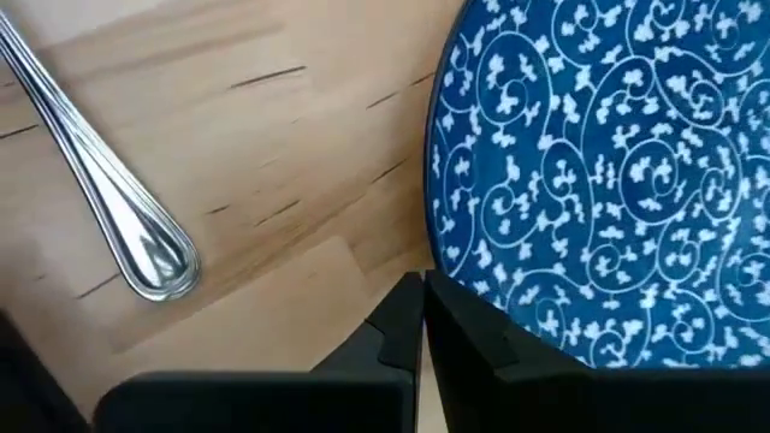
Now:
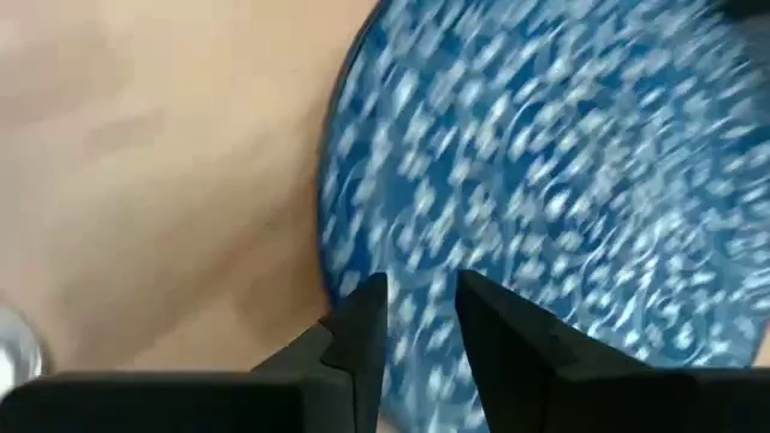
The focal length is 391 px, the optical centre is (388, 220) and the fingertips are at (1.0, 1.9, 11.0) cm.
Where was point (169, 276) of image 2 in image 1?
[283, 216]
